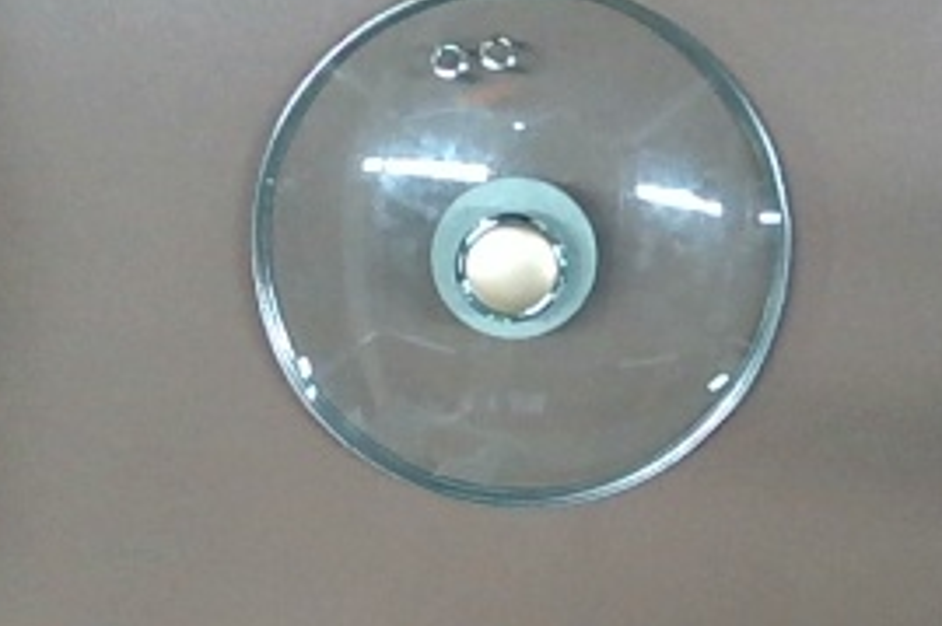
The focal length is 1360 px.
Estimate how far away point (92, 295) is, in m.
0.627
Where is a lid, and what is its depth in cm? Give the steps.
Position in the image: (520, 211)
Opposite edges: (253, 241), (789, 241)
Size in pixels = 789 - 253 = 536 px
Physical size ≈ 24.1 cm
Depth = focal length × physical size / size in pixels = 1360 × 24.1 / 536 = 61.1 cm
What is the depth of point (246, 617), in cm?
65.0
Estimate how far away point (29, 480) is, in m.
0.644
